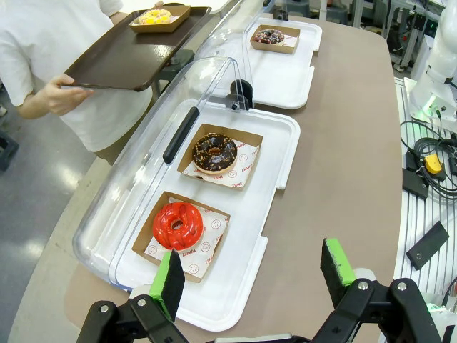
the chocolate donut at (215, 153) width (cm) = 9.1
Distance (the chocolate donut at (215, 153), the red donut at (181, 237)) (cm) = 18.5
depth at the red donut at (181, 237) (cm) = 43.0
